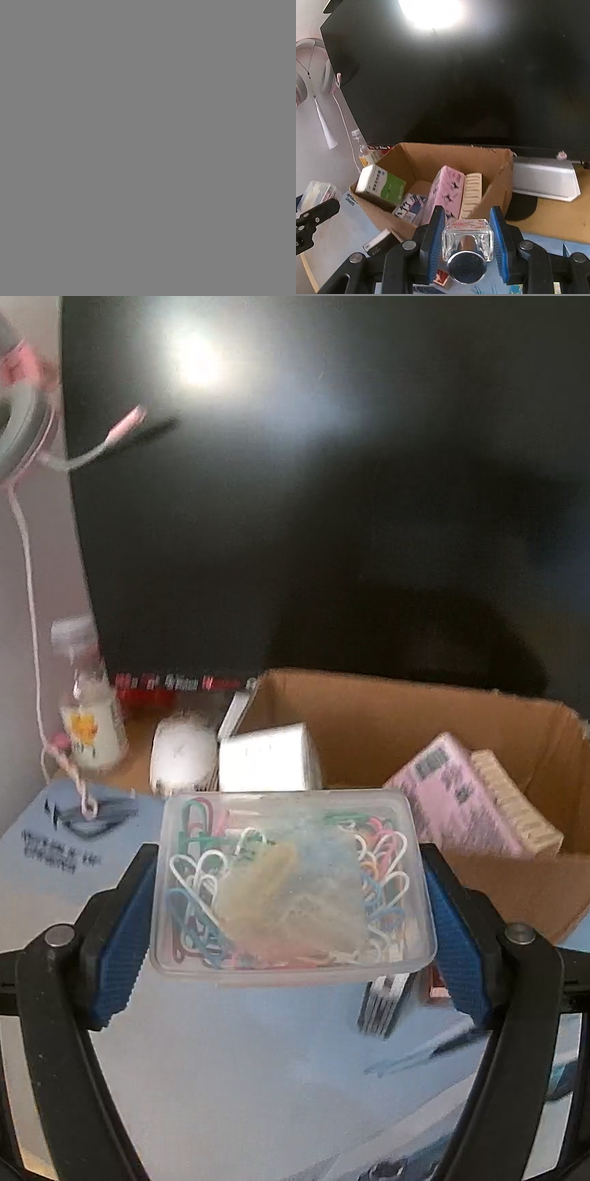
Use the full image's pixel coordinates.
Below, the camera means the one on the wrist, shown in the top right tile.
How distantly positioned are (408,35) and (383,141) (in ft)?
0.818

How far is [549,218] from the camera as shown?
235mm

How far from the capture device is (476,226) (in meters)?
0.102

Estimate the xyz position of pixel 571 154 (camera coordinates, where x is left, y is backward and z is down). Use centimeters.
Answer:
(-18.2, -20.9, 0.6)

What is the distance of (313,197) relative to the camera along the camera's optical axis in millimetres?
179

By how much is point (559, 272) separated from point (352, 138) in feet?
1.723

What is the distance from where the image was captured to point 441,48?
0.218m

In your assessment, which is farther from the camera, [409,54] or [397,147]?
[397,147]

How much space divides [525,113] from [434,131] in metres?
0.156

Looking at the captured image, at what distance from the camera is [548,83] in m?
0.179

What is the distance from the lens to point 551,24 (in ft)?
0.443

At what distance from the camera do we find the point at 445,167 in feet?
0.931

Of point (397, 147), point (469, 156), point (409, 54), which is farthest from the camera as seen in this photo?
point (397, 147)

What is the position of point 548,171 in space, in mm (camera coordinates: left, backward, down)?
(-166, -246, 36)

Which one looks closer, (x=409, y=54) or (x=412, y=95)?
(x=409, y=54)

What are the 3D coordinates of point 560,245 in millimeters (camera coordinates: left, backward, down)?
(-163, -186, 137)

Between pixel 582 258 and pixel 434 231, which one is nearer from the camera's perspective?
pixel 582 258

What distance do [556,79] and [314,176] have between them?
58.8cm

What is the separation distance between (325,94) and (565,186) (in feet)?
1.950

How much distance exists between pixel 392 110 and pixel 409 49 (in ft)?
0.419

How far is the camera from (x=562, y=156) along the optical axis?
0.218 metres

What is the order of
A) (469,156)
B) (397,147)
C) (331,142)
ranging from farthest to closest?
(331,142) → (397,147) → (469,156)

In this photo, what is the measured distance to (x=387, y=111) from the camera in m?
0.339
